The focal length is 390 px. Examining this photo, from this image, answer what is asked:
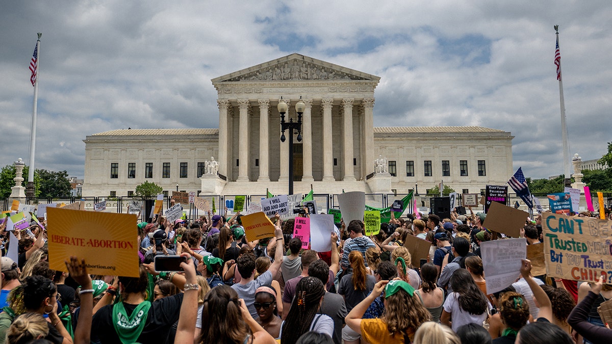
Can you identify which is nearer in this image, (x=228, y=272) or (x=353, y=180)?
(x=228, y=272)

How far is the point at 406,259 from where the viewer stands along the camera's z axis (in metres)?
5.79

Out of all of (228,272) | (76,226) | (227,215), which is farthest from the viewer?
(227,215)

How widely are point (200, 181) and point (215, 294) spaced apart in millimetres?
54710

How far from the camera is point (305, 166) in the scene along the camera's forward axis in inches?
1880

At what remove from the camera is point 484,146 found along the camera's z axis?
56969 millimetres

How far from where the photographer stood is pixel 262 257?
600 cm

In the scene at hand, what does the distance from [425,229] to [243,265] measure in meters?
7.15

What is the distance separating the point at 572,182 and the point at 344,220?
35.0 m

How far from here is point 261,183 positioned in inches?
1807

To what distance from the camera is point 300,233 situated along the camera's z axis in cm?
802

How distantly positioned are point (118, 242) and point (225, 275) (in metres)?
2.68

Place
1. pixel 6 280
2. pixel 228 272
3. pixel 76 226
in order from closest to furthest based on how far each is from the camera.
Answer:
pixel 76 226 → pixel 6 280 → pixel 228 272

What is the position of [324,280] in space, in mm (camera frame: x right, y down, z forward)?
(224, 1337, 4848)

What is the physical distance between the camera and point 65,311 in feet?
13.3

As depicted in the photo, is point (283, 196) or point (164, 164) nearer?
point (283, 196)

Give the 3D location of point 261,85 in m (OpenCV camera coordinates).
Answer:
(-5.48, -10.65, 48.16)

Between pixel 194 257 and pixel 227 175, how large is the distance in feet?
145

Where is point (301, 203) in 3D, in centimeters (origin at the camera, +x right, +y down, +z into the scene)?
(-22, 146, 1808)

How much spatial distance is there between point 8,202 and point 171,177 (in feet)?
75.2

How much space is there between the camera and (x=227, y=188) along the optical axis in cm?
4516

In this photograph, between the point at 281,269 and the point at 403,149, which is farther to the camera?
the point at 403,149

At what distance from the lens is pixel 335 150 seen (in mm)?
53750
